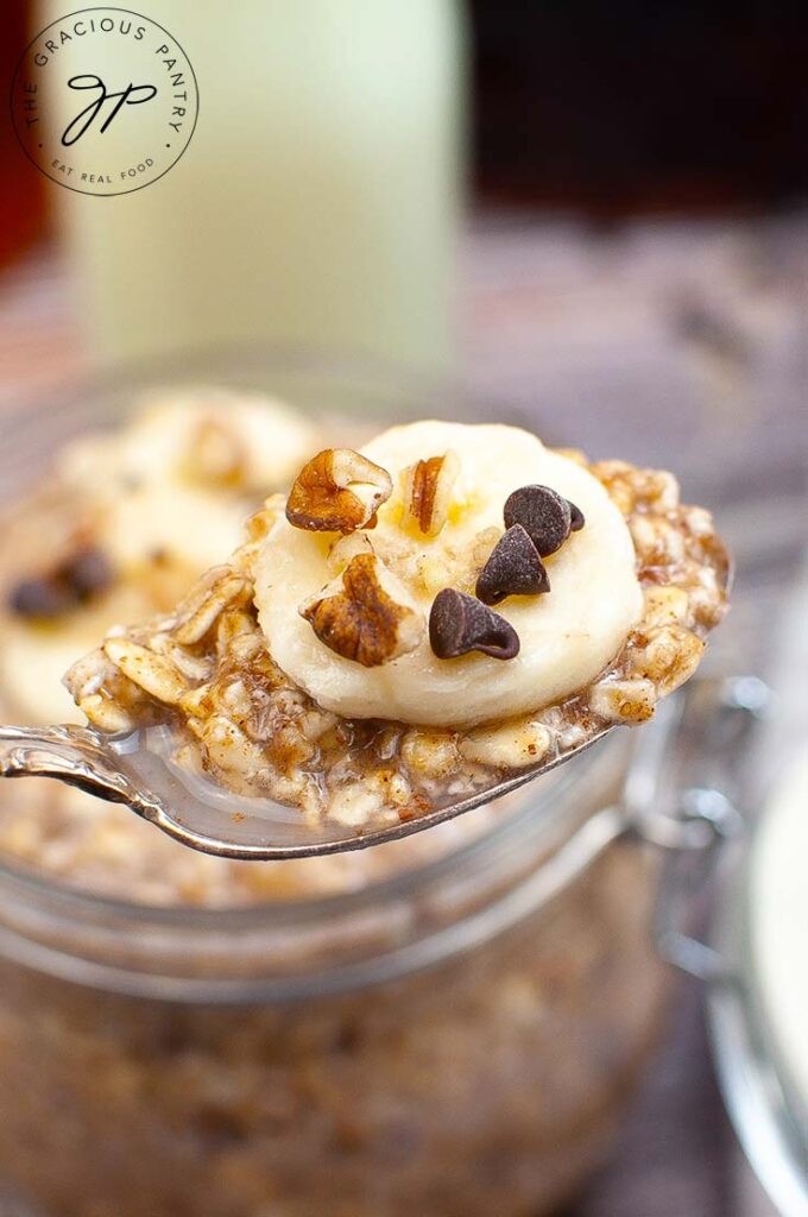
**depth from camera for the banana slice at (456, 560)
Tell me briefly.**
Its depth is about 19.7 cm.

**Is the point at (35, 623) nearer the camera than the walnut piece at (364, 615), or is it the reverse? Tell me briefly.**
The nearer one is the walnut piece at (364, 615).

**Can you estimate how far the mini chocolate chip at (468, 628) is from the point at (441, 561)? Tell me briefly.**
About 1.1 cm.

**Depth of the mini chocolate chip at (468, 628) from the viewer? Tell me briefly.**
Estimated at 18.8 cm.

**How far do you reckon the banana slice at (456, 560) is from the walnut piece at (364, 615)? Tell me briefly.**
1.3 cm or so.

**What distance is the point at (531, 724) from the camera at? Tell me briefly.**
19.4 cm or so.

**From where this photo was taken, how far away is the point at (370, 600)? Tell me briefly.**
Its depth is about 18.8 cm.

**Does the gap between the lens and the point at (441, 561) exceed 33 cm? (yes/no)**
no

